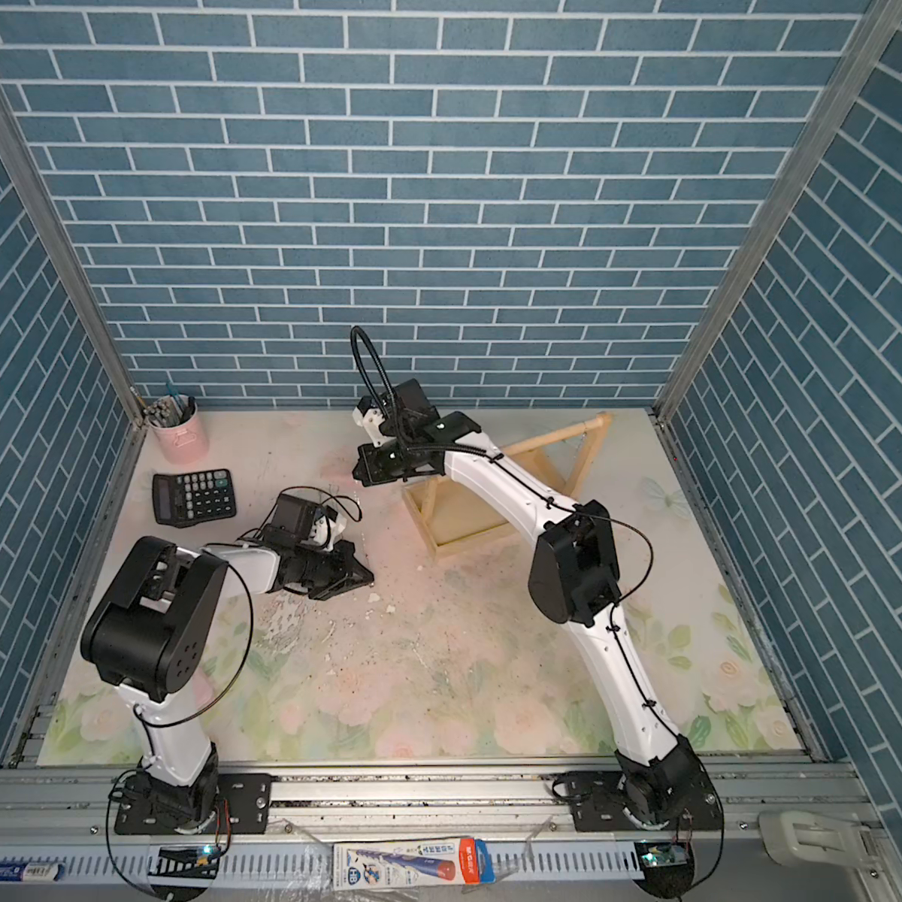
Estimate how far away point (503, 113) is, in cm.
80.6
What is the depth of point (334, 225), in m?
0.943
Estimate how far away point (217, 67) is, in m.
0.765
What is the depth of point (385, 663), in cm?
88.0
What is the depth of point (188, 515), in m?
1.030
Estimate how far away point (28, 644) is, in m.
0.895
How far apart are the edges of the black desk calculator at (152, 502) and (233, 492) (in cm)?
14.7
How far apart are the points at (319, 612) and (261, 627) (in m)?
0.096
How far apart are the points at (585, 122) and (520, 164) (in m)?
0.104
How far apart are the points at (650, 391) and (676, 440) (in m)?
0.124
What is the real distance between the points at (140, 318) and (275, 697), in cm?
75.0
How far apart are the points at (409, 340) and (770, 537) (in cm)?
73.5
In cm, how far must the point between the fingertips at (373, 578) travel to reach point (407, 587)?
6.5
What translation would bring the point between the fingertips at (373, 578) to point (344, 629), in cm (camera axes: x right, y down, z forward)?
-4.7, 7.9, -2.6
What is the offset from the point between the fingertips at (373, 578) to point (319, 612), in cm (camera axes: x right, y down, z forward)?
-9.1, 5.6, -0.9
